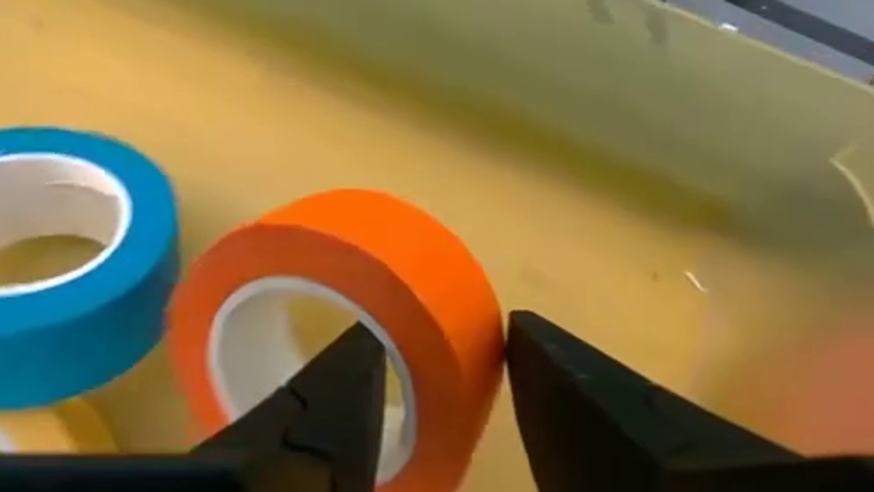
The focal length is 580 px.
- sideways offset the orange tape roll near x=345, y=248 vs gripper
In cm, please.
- left: 1.7 centimetres
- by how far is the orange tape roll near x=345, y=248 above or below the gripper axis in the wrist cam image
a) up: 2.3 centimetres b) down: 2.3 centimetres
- a)
